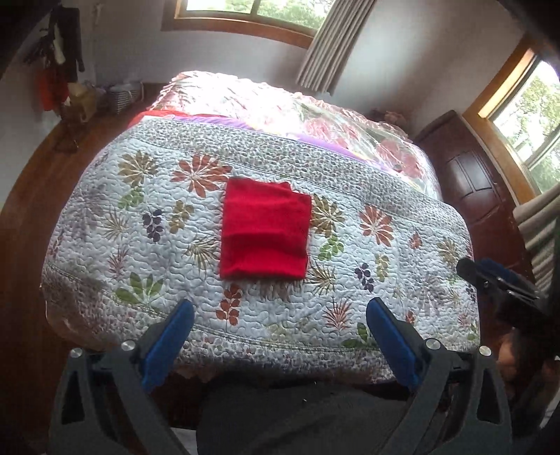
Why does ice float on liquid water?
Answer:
Ice floats because it is less dense than liquid water.
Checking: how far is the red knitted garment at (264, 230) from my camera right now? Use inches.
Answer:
11.0 inches
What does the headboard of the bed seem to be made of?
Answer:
Dark wood
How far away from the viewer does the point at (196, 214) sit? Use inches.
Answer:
10.9 inches
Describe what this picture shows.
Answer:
A wide-angle view of a bedroom shows a folded red cloth item lying on a bed with a leaf-patterned quilt, with robot arms in the foreground and windows behind.
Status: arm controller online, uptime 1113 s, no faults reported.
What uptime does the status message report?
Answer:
1113 s
